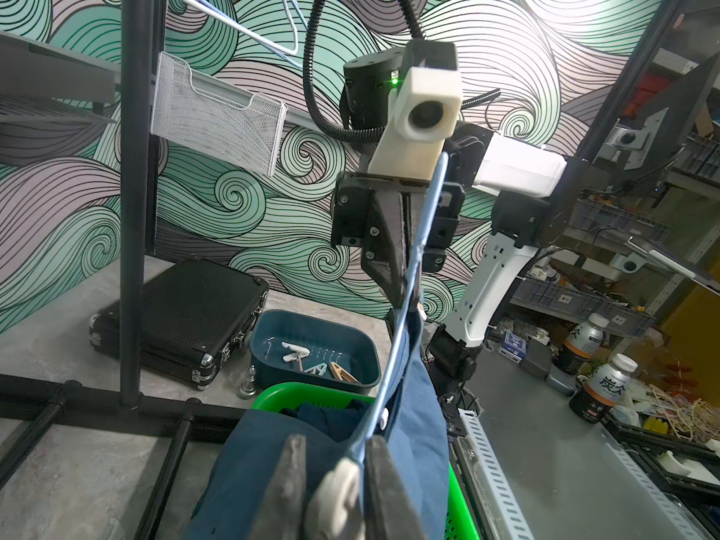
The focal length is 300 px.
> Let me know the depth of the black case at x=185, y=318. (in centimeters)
Its depth is about 50.4 cm.
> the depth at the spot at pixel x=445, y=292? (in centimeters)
It's about 95.6 cm away.
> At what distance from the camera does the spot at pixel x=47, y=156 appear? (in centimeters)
Close to 46.2 cm.
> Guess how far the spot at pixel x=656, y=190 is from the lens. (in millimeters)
Estimated at 652 mm.
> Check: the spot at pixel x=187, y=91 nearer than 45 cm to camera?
No.
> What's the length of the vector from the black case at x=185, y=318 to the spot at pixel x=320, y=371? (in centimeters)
roughly 26.3 cm
